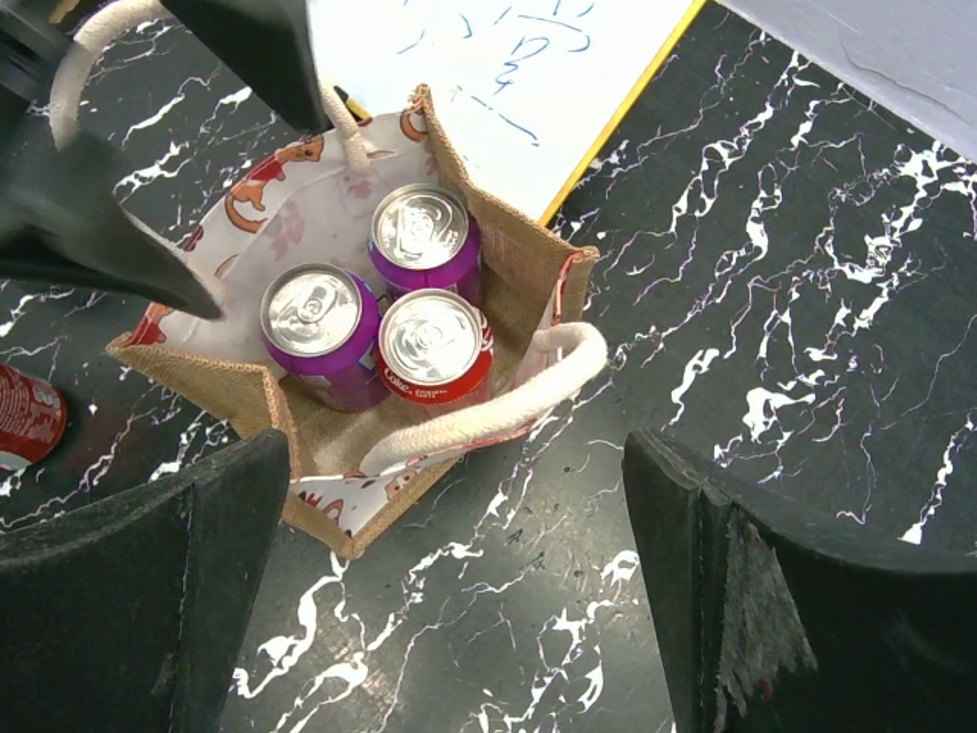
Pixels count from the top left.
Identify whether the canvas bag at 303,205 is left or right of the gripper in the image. left
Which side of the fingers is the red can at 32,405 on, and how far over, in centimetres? left 28.0 centimetres
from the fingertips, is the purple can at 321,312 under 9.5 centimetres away no
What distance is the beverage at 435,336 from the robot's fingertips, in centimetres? around 16.9 centimetres
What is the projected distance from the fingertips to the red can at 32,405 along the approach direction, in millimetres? around 147 millimetres
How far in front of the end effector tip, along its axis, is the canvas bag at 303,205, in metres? around 0.209 metres
